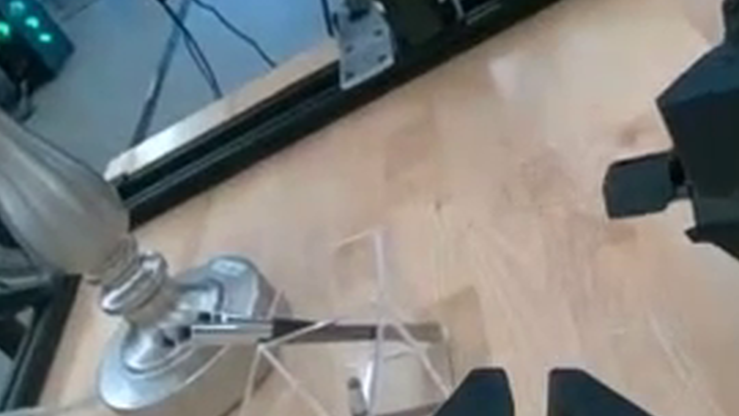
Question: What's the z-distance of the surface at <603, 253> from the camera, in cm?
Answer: 46.6

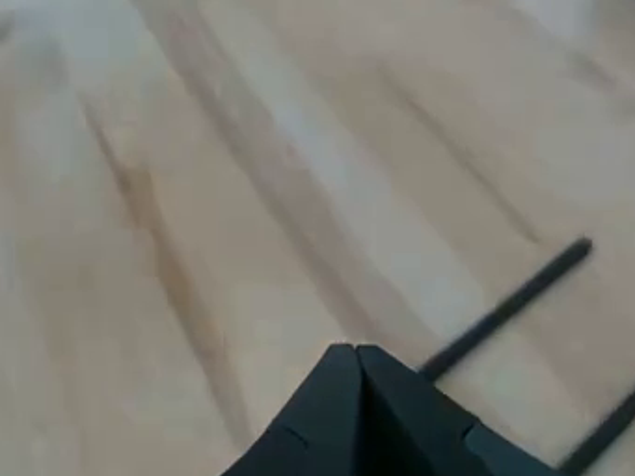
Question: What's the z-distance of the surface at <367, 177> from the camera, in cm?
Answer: 23.3

